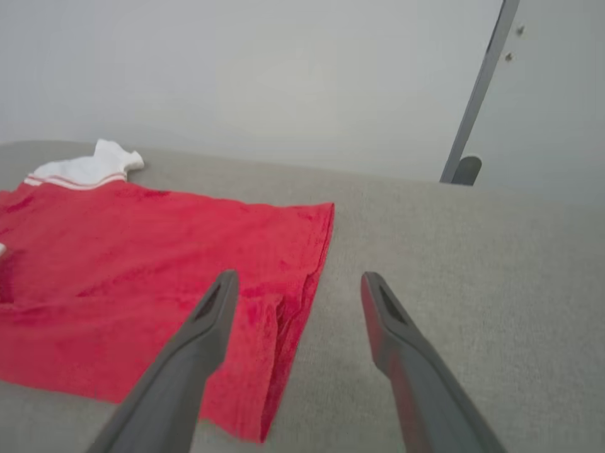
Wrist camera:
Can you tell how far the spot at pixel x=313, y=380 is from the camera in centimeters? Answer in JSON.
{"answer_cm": 23.0}
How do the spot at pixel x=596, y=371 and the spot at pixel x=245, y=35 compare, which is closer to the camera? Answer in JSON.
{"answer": "spot at pixel x=596, y=371"}
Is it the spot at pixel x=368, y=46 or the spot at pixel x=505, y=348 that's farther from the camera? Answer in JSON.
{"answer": "spot at pixel x=368, y=46"}
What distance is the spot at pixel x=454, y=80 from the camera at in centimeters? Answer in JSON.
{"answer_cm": 50.1}
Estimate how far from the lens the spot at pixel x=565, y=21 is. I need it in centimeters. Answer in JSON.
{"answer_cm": 46.4}
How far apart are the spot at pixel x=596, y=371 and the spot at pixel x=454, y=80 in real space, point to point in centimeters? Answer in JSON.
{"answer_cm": 43.7}
